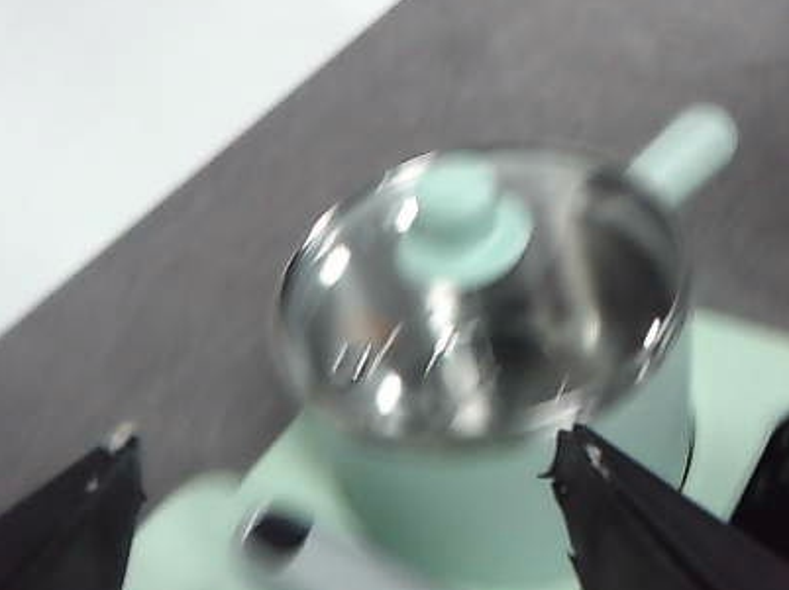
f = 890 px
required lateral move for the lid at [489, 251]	right
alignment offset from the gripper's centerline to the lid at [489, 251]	4.9 centimeters right / 4.4 centimeters down
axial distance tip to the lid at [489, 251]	19.5 centimeters
